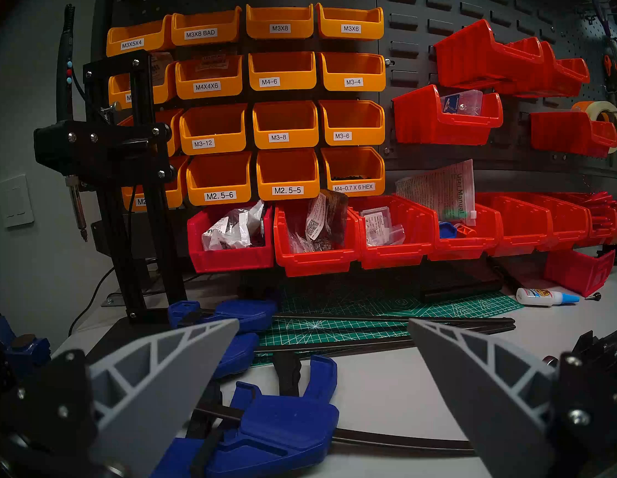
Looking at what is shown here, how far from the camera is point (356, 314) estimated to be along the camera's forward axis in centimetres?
39.5

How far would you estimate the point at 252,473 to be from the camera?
15.5 centimetres

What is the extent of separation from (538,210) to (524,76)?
205 mm

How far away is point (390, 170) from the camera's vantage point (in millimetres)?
492

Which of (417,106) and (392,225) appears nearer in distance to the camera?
(417,106)

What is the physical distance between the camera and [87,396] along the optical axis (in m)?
0.050

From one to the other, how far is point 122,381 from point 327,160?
37.8cm

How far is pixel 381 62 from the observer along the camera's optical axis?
1.207 feet

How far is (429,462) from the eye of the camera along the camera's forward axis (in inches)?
7.02

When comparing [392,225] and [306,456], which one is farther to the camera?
[392,225]

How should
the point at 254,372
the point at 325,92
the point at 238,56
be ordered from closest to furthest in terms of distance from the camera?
1. the point at 254,372
2. the point at 238,56
3. the point at 325,92

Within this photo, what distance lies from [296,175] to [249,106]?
4.93 inches

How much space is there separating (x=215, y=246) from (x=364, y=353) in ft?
0.748

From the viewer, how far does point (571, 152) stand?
0.394m

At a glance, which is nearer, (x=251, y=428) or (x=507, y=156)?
(x=251, y=428)

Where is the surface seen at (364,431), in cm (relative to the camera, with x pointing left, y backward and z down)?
(-4.9, -21.5, 17.1)

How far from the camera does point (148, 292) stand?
19.05 inches

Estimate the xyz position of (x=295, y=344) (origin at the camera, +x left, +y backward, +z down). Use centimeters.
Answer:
(1.7, -32.7, 13.1)

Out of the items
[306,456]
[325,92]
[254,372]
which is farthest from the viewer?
[325,92]

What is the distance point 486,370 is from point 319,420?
17.3 centimetres

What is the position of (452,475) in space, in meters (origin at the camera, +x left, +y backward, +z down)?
(-0.110, -0.164, 0.183)

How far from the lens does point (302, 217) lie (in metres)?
0.434

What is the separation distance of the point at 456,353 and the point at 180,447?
0.208 m
